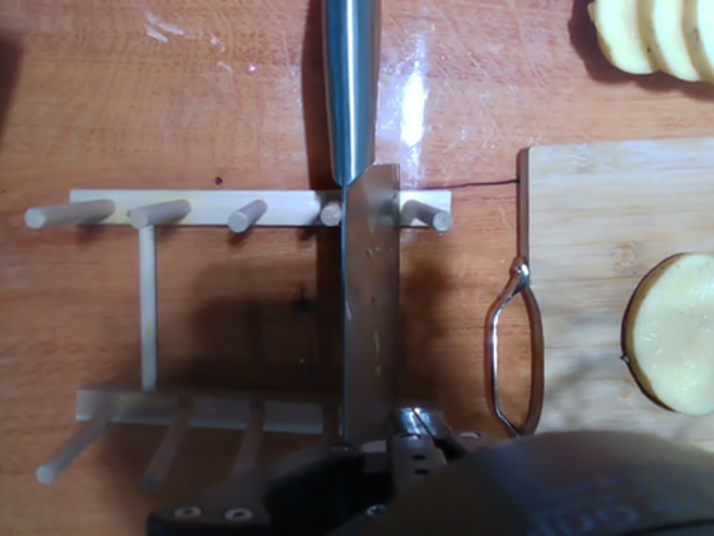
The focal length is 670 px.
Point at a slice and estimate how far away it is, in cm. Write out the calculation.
Location: (684, 320)
Edge pixels: (685, 255), (685, 413)
Apparent size = 413 - 255 = 158 px
Physical size ≈ 8.4 cm
Distance = focal length × physical size / apparent size = 670 × 8.4 / 158 = 35.6 cm
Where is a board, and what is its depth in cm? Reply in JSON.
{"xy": [628, 201], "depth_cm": 36.3}
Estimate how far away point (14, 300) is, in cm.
40.1
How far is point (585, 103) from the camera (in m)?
0.375
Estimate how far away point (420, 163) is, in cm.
38.2
